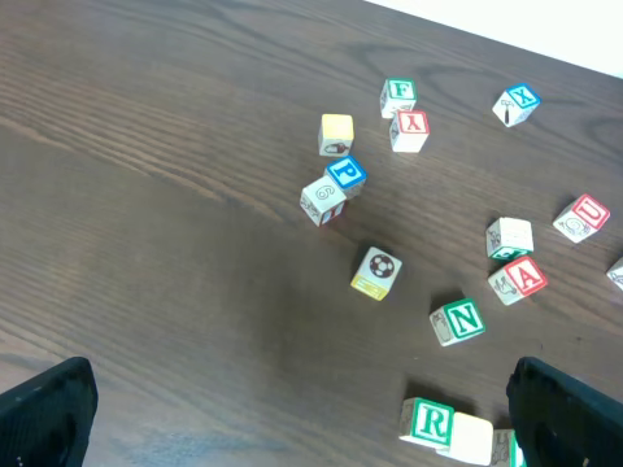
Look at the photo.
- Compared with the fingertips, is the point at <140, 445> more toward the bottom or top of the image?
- Bottom.
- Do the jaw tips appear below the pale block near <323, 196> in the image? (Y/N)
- Y.
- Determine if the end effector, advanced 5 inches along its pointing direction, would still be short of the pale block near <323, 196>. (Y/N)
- Y.
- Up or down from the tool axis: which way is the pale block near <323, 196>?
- Down.
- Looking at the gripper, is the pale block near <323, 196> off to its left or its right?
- Right.
